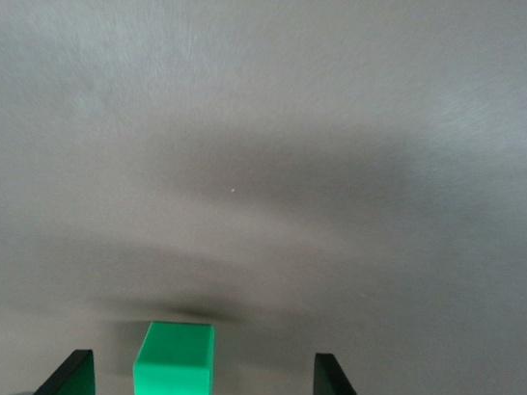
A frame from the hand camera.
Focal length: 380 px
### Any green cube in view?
yes

